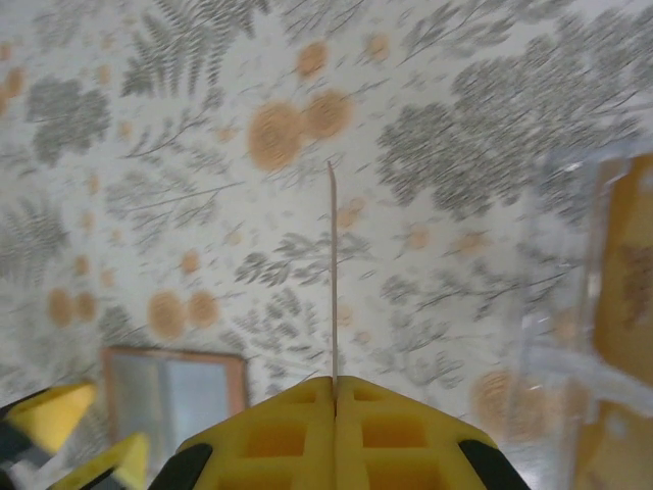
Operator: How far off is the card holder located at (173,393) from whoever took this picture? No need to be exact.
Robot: 33 centimeters, roughly.
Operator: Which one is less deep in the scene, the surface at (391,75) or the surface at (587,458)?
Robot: Going with the surface at (587,458).
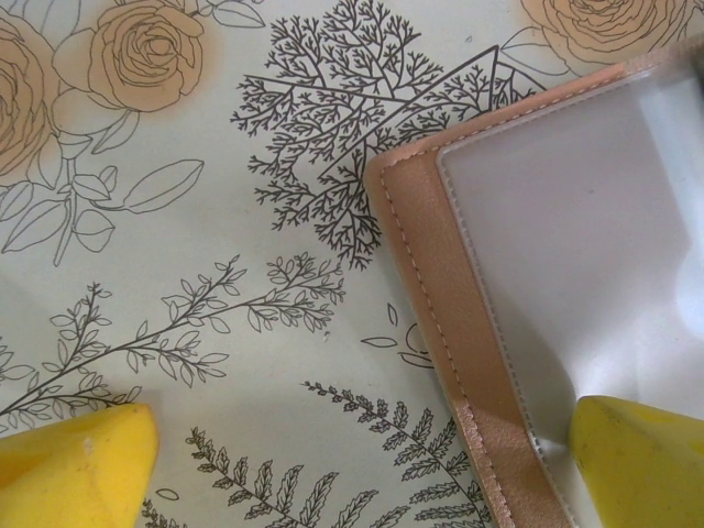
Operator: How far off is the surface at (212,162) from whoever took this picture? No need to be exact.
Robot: 10 centimeters, roughly.
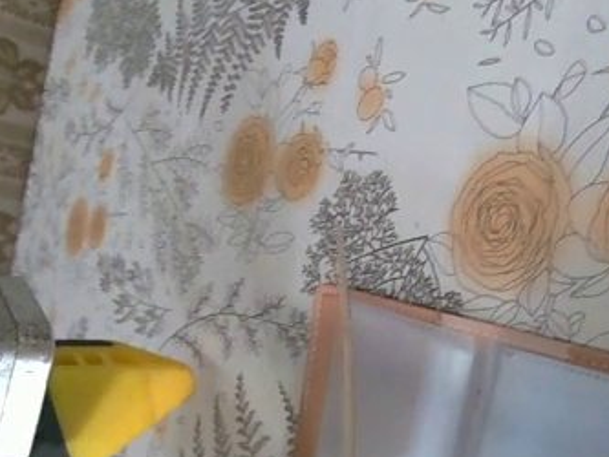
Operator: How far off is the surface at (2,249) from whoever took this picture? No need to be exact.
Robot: 68 centimeters, roughly.
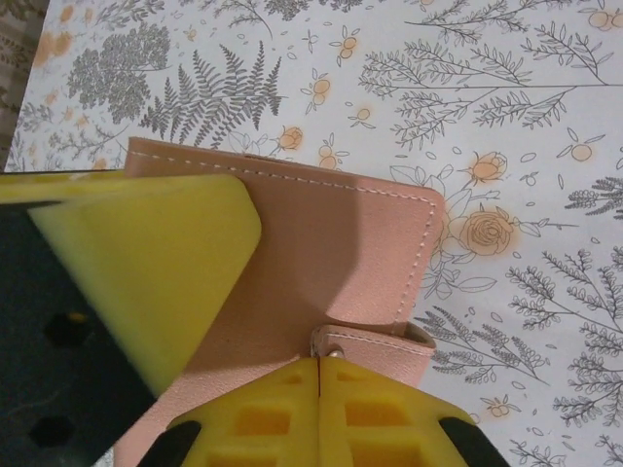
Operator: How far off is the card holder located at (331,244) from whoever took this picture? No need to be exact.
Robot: 9 centimeters, roughly.
